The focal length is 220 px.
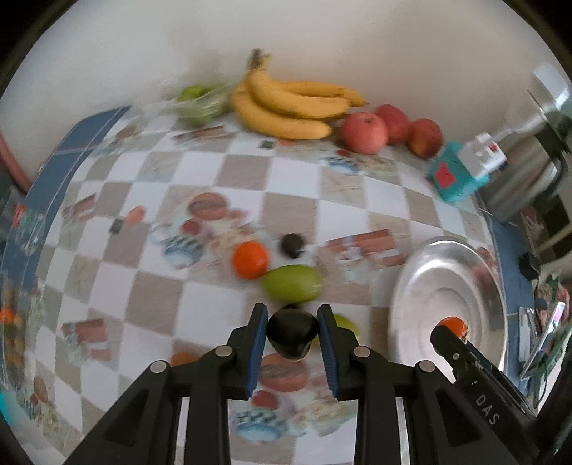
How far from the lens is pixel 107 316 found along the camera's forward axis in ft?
0.591

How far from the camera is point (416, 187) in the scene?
0.304 meters

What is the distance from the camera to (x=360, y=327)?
0.213 meters

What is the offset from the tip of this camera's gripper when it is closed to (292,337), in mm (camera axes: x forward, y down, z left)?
(-25, 8, -1)

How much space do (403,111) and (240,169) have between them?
1.187ft

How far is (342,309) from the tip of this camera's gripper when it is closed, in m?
0.107

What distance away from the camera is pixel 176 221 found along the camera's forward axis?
23.7 centimetres

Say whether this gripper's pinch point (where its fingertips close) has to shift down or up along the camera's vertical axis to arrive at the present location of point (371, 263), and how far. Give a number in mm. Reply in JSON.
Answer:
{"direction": "up", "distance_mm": 21}

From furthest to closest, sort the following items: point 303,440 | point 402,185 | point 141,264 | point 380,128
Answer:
1. point 402,185
2. point 380,128
3. point 141,264
4. point 303,440

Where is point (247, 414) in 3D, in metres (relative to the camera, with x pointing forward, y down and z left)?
(0.165, 0.154, 0.040)

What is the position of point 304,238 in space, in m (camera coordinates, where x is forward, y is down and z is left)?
(0.244, -0.015, -0.016)

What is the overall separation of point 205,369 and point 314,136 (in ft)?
1.055

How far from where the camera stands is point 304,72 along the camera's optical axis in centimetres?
30.9

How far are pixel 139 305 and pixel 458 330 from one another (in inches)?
12.07

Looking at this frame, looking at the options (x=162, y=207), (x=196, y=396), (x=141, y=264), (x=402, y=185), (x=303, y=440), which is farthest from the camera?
(x=402, y=185)

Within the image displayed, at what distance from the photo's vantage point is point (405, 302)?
22.6cm

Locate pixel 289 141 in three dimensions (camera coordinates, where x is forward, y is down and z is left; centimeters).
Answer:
(30.7, -17.0, 0.0)

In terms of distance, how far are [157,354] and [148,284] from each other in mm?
76

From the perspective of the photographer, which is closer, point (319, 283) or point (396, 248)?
point (319, 283)

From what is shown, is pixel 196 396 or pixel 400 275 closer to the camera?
pixel 196 396

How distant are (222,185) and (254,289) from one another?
5.48 inches

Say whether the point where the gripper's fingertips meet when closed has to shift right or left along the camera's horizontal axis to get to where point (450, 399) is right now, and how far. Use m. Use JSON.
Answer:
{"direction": "right", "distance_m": 0.053}

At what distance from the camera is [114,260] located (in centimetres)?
20.7

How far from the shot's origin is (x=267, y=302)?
0.701 feet

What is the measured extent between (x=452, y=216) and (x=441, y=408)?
0.352 meters

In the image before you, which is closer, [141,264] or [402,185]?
[141,264]

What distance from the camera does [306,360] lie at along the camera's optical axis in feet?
0.640
